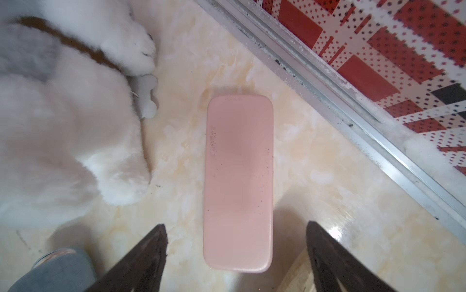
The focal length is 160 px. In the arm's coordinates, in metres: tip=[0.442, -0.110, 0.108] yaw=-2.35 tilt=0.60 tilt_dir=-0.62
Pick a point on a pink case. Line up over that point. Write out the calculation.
Pink case: pixel (238, 176)
Spot straight below the gripper: (242, 208)
Error right in the image ≈ -0.003 m
Error up in the image ≈ 0.029 m
Image right, in the arm's axes = (cos(yaw), sin(yaw)) = (cos(-2.35), sin(-2.35)) = (-0.703, -0.711)
Image up, in the arm's axes = (-sin(yaw), cos(yaw)) = (0.711, -0.703)
Move = error right × image right + error up × image up = -0.003 × (-0.703, -0.711) + 0.029 × (0.711, -0.703) = (0.023, -0.018) m
Goal = tip + move = (0.442, -0.110) + (0.023, -0.018) = (0.465, -0.128) m
Distance to move = √(0.023² + (-0.018)²) = 0.029 m
Already lined up (within 0.02 m)? 0.029 ≥ 0.02, so no
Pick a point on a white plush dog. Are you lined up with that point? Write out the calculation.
White plush dog: pixel (63, 139)
Spot straight below the gripper: (242, 208)
Error right in the image ≈ -0.117 m
Error up in the image ≈ 0.054 m
Image right, in the arm's axes = (cos(yaw), sin(yaw)) = (cos(-2.35), sin(-2.35)) = (-0.703, -0.711)
Image up, in the arm's axes = (-sin(yaw), cos(yaw)) = (0.711, -0.703)
Move = error right × image right + error up × image up = -0.117 × (-0.703, -0.711) + 0.054 × (0.711, -0.703) = (0.121, 0.045) m
Goal = tip + move = (0.442, -0.110) + (0.121, 0.045) = (0.563, -0.065) m
Distance to move = √(0.121² + 0.045²) = 0.129 m
Lined up (within 0.02 m)? 0.129 ≥ 0.02, so no
